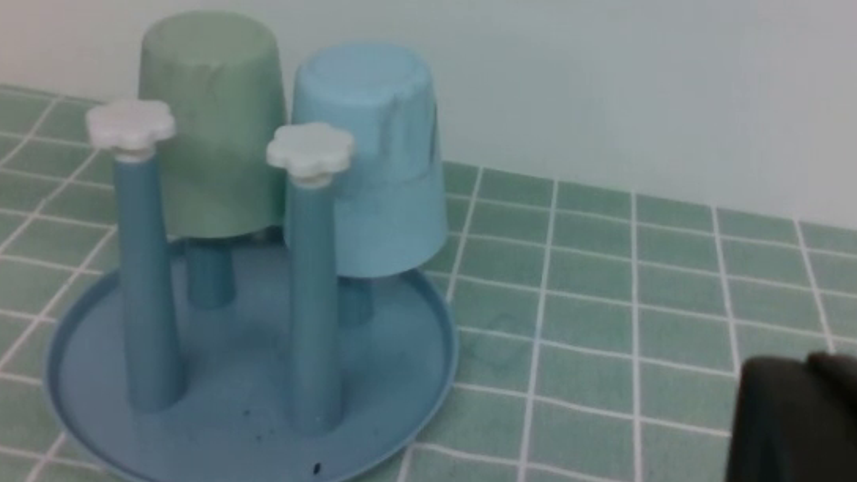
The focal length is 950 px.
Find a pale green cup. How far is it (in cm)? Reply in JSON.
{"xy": [211, 117], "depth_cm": 33.4}
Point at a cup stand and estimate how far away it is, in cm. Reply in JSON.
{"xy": [241, 432], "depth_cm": 33.8}
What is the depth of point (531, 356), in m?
0.381
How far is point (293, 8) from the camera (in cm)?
48.1
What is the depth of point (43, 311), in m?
0.385
